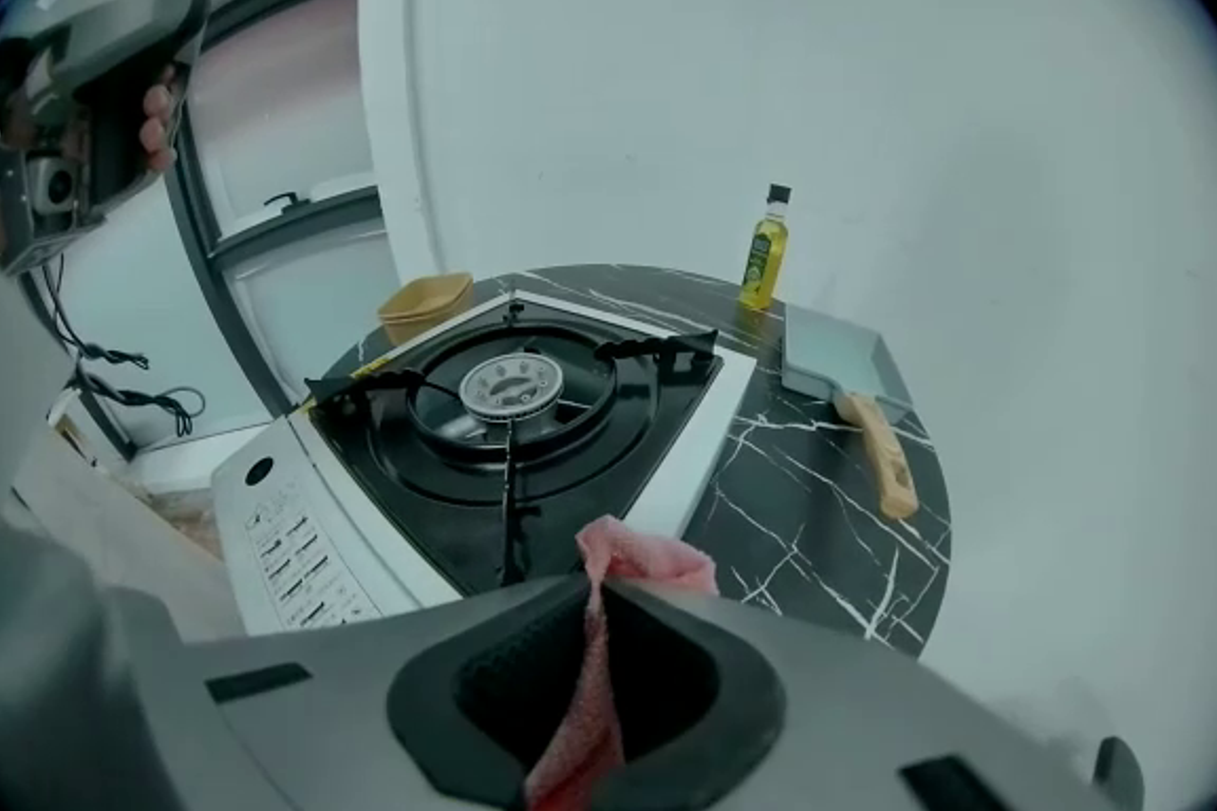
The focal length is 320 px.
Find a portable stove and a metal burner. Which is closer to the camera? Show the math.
Portable stove: pixel (588, 444), depth ≈ 16.5 cm
Metal burner: pixel (508, 385), depth ≈ 21.5 cm
Comparison: 16.5 < 21.5
Closer: portable stove
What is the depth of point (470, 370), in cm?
21.8
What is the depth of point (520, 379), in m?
0.220
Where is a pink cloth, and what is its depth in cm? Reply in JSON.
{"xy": [647, 562], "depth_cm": 11.1}
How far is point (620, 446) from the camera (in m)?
0.164
